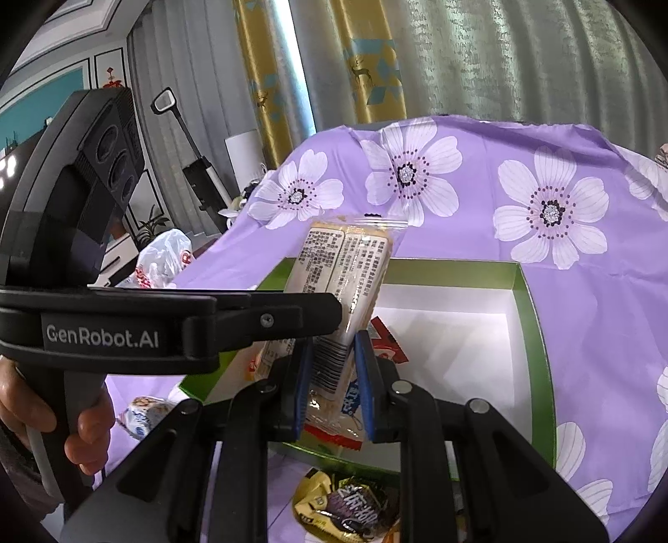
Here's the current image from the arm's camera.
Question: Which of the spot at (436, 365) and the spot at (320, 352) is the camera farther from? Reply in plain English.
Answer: The farther one is the spot at (436, 365).

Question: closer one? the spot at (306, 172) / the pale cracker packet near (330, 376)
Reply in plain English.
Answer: That's the pale cracker packet near (330, 376).

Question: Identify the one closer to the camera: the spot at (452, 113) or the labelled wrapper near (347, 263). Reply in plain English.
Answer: That's the labelled wrapper near (347, 263).

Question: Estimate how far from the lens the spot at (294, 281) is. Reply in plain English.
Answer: Somewhere near 136 millimetres.

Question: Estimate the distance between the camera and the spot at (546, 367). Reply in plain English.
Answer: Roughly 115 millimetres from the viewpoint.

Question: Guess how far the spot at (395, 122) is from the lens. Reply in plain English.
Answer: Somewhere near 457 millimetres.

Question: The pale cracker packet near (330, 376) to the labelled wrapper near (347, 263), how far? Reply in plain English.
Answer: Around 55 millimetres.

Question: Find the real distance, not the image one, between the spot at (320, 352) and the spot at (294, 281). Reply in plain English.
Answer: About 41 millimetres.

